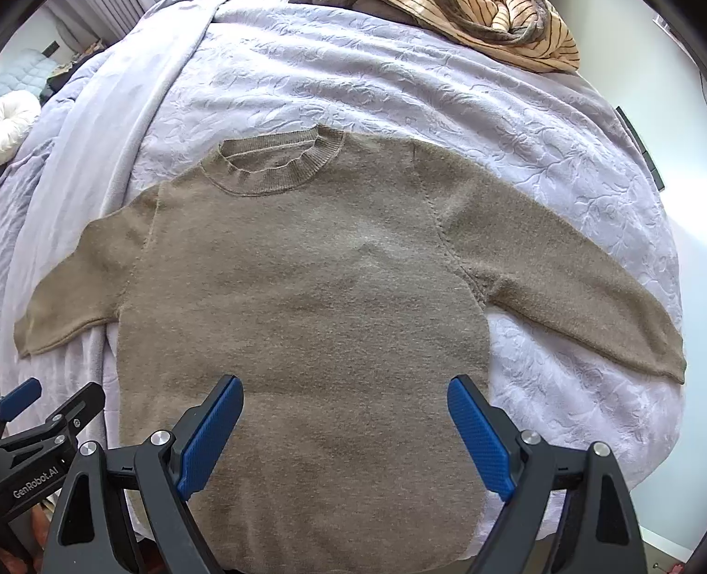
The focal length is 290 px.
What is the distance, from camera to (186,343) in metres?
0.245

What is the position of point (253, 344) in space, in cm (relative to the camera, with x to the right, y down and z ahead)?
(-9.1, 5.1, 24.5)

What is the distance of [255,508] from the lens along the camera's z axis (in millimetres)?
191

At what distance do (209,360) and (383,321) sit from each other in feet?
0.548

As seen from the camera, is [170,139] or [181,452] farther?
[170,139]

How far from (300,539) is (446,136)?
0.453m

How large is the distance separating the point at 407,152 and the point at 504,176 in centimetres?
11.5

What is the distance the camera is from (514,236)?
25.8cm

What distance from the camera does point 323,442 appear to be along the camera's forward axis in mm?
216

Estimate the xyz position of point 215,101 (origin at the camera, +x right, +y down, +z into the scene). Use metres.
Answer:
(-0.203, -0.283, 0.327)

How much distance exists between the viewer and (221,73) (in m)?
0.340

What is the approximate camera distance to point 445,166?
0.278 metres

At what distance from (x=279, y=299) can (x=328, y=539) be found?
23.3cm

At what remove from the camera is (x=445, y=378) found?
0.225m

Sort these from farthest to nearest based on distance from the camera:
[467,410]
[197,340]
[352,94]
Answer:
[352,94] > [197,340] > [467,410]

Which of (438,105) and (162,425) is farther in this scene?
(438,105)

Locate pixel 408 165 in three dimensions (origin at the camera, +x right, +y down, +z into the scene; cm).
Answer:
(5.9, -13.1, 28.3)

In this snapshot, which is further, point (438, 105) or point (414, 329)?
point (438, 105)

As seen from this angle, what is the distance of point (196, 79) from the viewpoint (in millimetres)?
345

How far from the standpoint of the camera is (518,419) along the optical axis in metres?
0.208

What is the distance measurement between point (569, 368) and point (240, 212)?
14.98 inches

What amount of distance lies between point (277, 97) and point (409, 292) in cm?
31.1

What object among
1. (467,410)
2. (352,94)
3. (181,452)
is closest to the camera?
(181,452)
